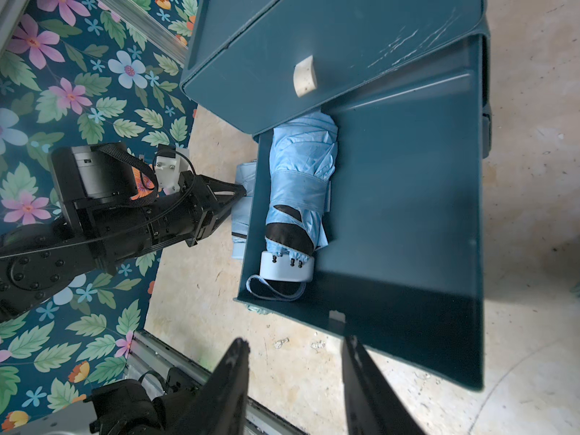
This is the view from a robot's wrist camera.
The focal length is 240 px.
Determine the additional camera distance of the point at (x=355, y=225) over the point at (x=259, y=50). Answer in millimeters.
80
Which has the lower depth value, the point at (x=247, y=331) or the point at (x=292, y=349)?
point at (x=292, y=349)
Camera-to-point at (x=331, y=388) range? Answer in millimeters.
281
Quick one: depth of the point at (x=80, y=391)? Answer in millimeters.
555
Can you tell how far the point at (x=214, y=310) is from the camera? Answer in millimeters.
444
